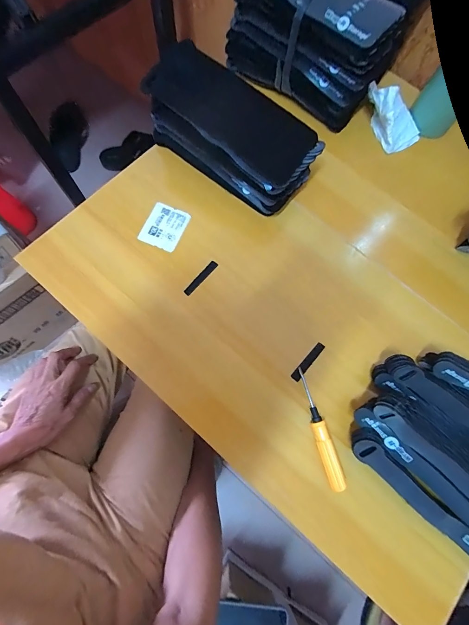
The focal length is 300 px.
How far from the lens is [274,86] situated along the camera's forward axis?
0.442 meters

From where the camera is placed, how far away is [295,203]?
413mm

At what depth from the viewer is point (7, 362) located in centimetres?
69.9

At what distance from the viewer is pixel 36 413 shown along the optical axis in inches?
15.65

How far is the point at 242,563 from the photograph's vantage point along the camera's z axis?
28.07 inches

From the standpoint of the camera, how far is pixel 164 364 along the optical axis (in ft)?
1.161

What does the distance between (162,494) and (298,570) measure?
54.8cm

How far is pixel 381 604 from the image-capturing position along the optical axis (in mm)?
295

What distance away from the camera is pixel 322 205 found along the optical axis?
0.417 meters

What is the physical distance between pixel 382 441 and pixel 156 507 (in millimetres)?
285

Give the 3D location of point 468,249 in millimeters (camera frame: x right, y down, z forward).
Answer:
(305, -82, 397)

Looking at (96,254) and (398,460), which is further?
(96,254)

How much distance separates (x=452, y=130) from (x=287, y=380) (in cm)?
44.9

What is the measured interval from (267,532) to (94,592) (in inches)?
21.96

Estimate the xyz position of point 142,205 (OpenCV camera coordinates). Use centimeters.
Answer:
(-12.0, -14.0, 40.1)

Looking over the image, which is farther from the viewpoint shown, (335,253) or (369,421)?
(335,253)

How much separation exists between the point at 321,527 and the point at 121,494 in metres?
0.241

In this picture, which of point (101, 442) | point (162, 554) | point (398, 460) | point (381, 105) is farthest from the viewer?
point (101, 442)

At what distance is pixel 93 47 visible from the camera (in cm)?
84.4

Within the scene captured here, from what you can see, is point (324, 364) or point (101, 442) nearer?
point (324, 364)

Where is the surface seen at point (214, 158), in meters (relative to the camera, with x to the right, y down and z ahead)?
(-0.025, -0.188, 0.372)

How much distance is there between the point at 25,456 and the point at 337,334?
16.77 inches

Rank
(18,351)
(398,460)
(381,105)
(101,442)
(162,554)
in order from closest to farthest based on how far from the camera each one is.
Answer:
1. (398,460)
2. (162,554)
3. (381,105)
4. (101,442)
5. (18,351)
